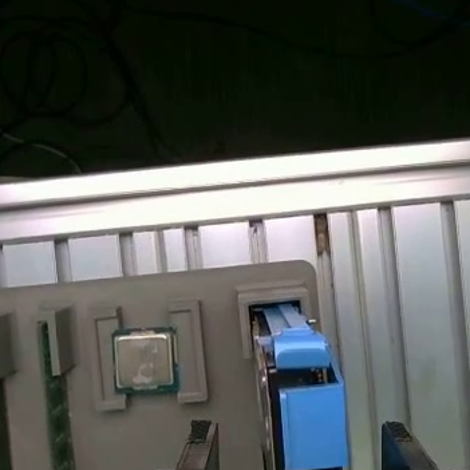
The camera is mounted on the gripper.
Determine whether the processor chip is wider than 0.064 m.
nope
